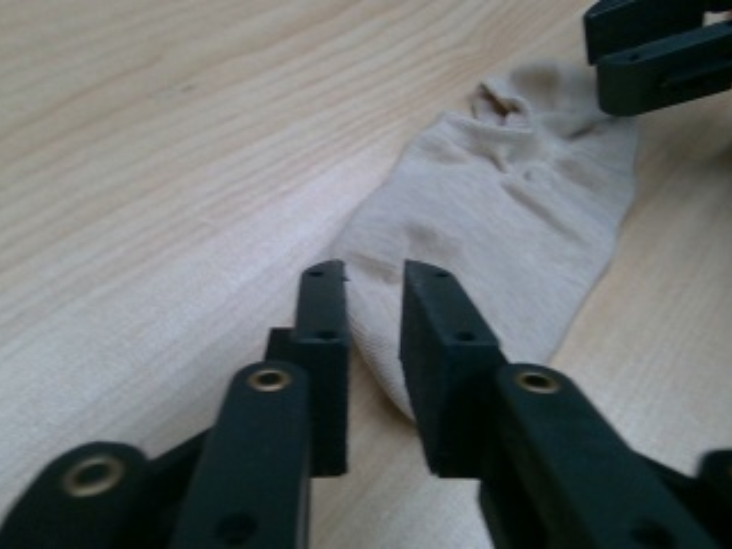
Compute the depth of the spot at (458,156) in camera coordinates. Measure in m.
0.195 m
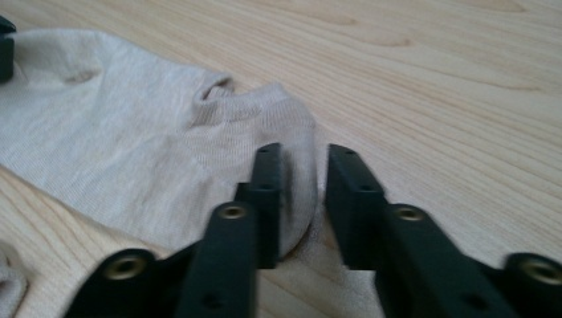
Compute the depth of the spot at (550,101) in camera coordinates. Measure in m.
0.134 m
